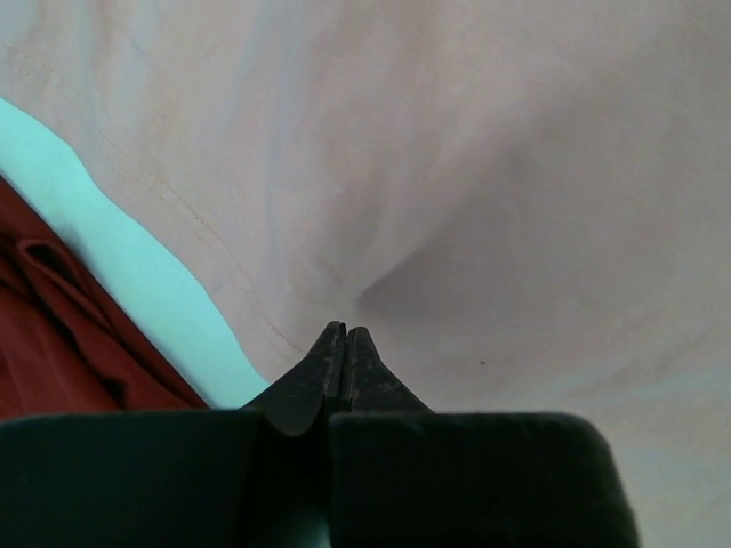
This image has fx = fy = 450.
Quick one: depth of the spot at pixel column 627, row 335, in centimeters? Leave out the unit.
13.2

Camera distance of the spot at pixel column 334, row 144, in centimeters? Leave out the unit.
14.4

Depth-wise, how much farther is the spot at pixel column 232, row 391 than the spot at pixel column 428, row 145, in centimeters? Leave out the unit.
8.3

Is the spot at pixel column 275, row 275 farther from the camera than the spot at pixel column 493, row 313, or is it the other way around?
spot at pixel column 275, row 275

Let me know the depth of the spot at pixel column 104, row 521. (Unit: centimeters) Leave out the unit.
2.9

